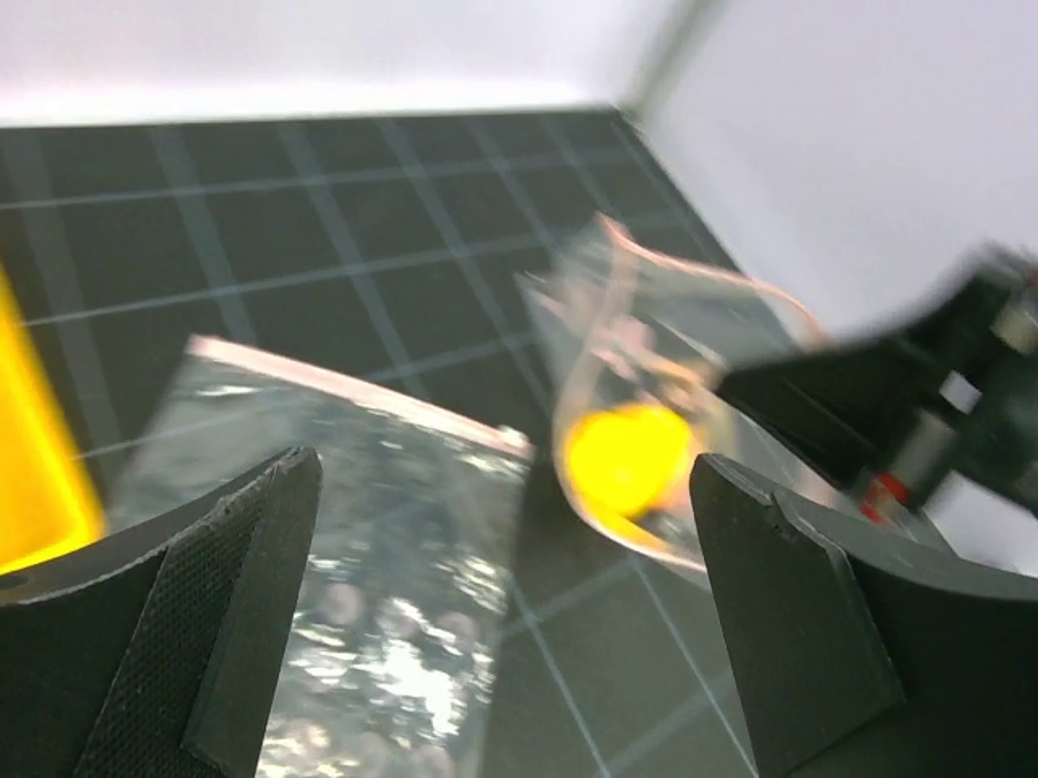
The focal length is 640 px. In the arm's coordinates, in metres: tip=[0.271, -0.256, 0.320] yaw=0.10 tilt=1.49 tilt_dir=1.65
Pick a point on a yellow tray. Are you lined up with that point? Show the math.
Yellow tray: pixel (30, 538)
Going straight down, the gripper lands at: (338, 694)
Gap right in the image ≈ -0.186 m
Gap up in the image ≈ 0.070 m
Image right, in the arm's axes = (cos(yaw), sin(yaw)) = (cos(0.10), sin(0.10)) = (0.995, 0.100)
Image up, in the arm's axes = (-sin(yaw), cos(yaw)) = (-0.100, 0.995)
Move = gap right × image right + gap up × image up = -0.186 × (0.995, 0.100) + 0.070 × (-0.100, 0.995) = (-0.192, 0.051) m
Target = tip + move = (0.271, -0.256) + (-0.192, 0.051) = (0.079, -0.205) m
Distance to move = √((-0.192)² + 0.051²) = 0.199 m
Lined up (within 0.02 m)? 0.199 ≥ 0.02, so no
